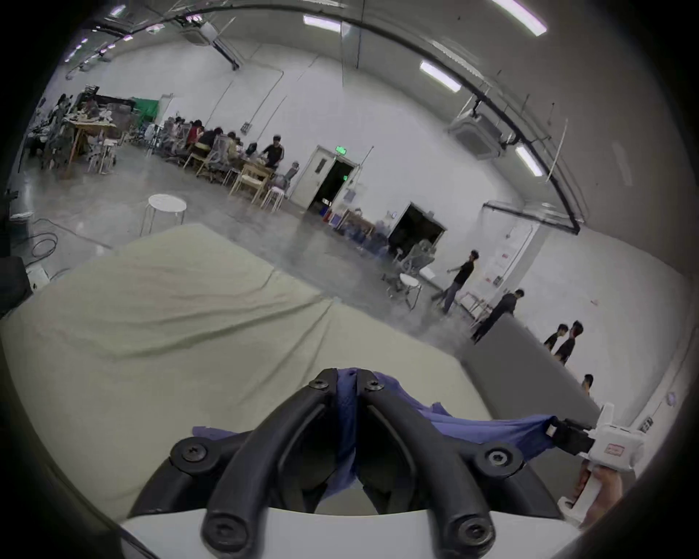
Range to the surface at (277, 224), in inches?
139.8 inches
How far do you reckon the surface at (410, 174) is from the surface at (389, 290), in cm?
438.7 centimetres
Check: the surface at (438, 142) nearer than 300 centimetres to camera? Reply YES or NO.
NO
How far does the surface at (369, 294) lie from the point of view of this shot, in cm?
313.7 centimetres
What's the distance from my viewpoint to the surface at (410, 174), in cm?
600.5 centimetres
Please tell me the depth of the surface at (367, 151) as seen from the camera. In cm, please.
573.1 centimetres
